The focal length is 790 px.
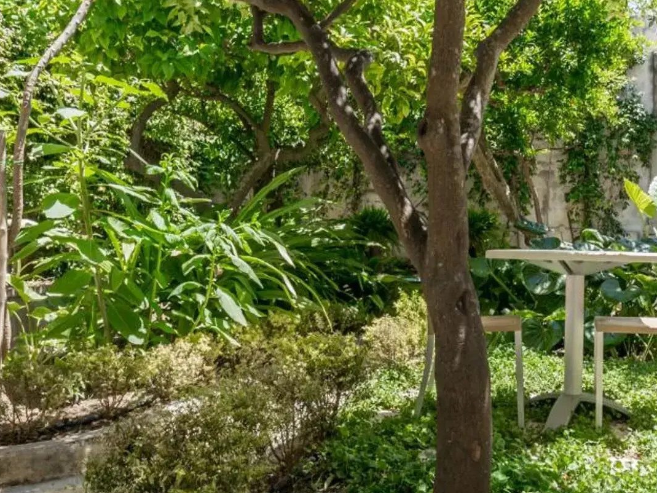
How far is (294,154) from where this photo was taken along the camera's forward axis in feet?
24.9

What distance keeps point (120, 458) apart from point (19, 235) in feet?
8.93

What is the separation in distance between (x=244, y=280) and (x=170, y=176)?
3.05ft

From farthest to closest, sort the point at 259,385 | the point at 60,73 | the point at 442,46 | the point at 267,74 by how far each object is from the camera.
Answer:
the point at 267,74
the point at 60,73
the point at 259,385
the point at 442,46

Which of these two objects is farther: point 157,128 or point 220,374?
point 157,128

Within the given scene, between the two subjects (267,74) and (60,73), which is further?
(267,74)

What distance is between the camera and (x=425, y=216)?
8.86 ft

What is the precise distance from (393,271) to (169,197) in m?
2.55

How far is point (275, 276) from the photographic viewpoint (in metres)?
5.42

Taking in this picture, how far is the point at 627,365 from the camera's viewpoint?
16.4ft

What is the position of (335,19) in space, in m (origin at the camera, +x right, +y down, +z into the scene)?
(0.04, -0.85, 3.01)

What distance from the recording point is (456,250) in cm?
233

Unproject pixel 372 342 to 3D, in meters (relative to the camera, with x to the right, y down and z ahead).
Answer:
(0.30, 0.62, 5.03)

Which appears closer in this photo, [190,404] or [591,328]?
[190,404]

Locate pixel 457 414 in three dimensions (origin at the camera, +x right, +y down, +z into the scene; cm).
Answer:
(39, 50, 228)

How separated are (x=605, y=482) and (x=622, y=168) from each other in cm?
736

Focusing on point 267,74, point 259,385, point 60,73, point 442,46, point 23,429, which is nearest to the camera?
point 442,46

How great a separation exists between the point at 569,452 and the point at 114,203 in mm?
4008

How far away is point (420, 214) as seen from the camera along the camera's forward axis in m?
2.51

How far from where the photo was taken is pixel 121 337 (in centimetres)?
476

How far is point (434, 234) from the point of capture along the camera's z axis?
2.33 m

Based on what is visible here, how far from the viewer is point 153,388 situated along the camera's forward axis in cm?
418

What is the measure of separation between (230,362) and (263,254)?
1.17m
